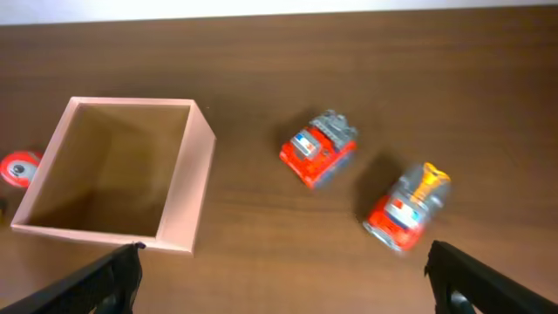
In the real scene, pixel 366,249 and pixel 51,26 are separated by 81.4 centimeters, point to point.
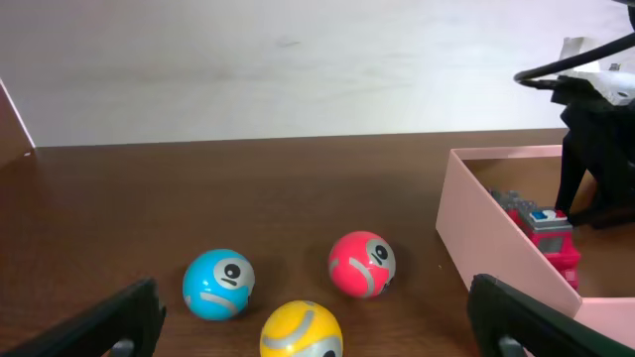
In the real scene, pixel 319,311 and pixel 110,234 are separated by 30.6 centimeters, point to point.
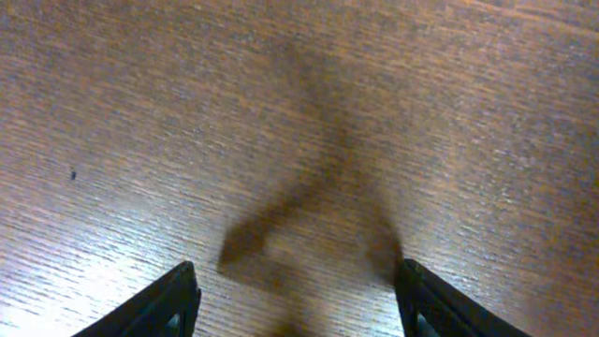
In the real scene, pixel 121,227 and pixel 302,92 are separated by 8.1 centimeters, point to point.
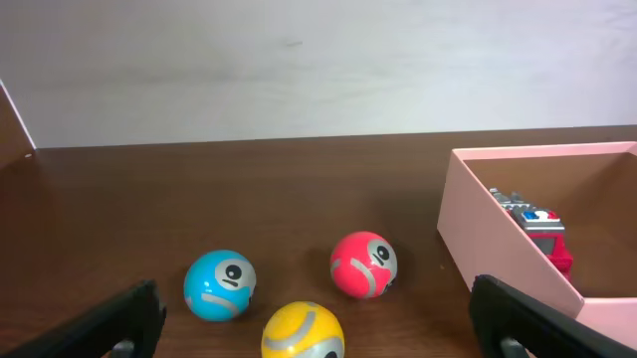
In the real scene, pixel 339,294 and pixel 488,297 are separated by 23.3 centimeters, point to point.
